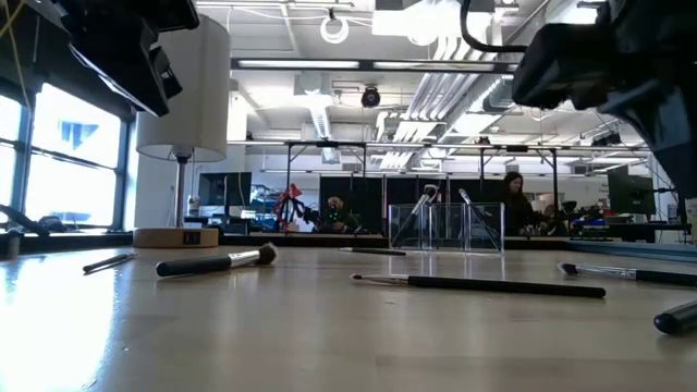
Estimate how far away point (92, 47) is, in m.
0.291
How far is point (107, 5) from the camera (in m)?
0.290
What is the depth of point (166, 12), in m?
0.339
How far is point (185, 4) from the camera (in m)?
0.336
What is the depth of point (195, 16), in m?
0.348
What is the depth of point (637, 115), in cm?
23.8
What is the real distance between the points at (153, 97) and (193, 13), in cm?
10.4
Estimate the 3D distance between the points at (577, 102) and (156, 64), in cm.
38.1
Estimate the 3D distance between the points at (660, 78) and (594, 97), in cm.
10.0
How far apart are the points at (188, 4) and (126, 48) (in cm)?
7.6
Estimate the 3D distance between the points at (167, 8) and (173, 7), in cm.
0.6
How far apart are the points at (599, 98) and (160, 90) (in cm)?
37.9
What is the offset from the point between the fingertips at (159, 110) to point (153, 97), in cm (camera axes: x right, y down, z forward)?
-0.3, -1.0, -0.5
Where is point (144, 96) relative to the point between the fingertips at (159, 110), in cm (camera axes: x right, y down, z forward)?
-1.0, -1.1, -0.6
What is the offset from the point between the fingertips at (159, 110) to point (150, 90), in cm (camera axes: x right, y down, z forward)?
-0.5, -1.6, -0.5
